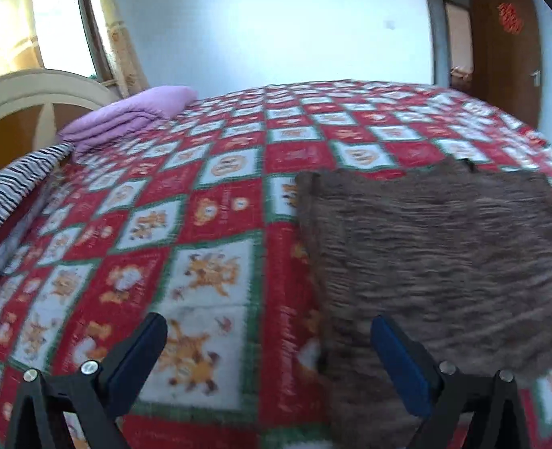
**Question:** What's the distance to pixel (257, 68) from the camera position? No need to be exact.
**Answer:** 1.69 meters

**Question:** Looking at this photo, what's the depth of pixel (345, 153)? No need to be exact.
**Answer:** 0.34 meters

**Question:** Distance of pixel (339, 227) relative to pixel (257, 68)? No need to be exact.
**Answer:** 1.96 meters

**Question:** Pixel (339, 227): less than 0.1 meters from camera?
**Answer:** Nope

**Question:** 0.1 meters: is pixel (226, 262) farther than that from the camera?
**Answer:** Yep

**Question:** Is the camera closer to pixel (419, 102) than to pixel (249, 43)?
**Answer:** Yep

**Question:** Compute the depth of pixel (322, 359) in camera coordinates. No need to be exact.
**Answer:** 0.12 meters

